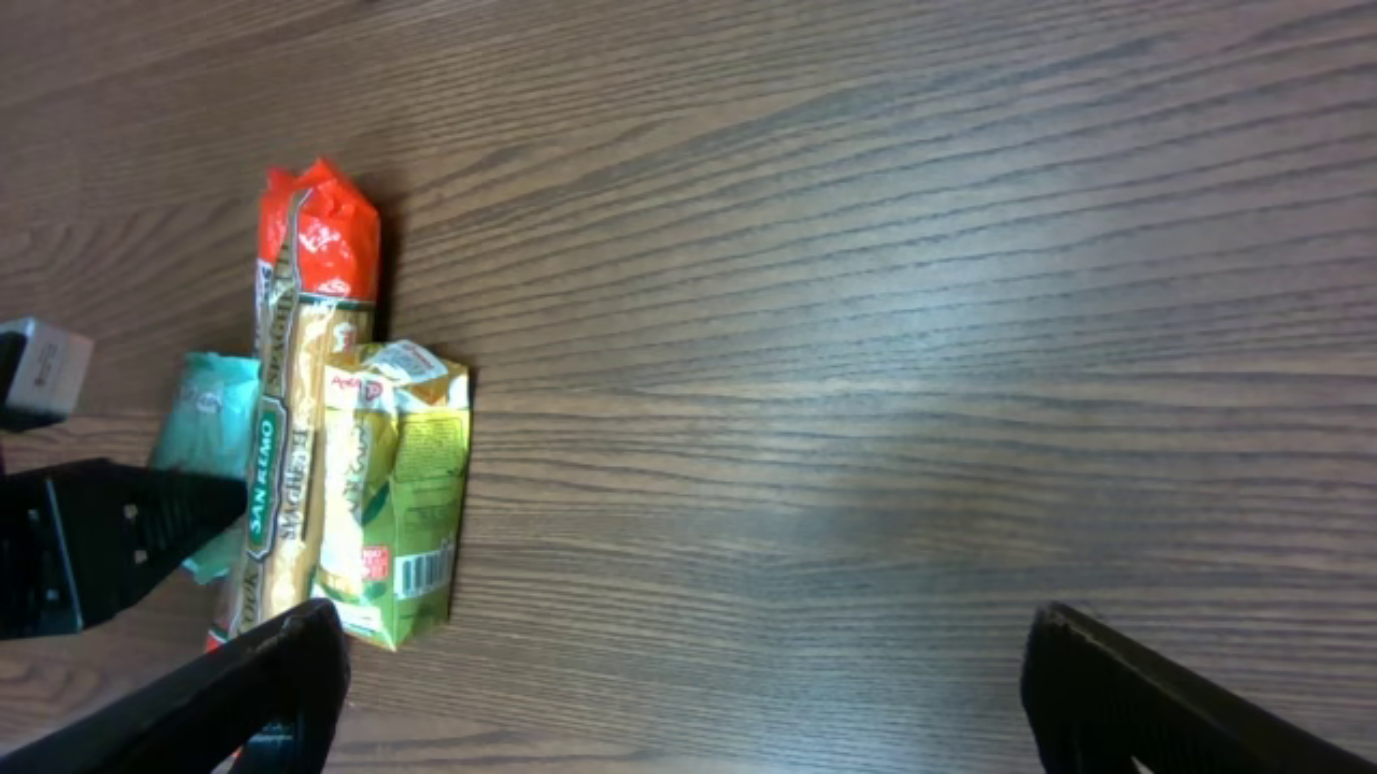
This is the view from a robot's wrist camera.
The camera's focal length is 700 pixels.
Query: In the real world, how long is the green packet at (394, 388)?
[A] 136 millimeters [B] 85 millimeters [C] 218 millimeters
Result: [A]
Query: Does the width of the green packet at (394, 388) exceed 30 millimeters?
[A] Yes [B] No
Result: [A]
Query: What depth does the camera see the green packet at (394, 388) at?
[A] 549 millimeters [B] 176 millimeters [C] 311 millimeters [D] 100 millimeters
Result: [C]
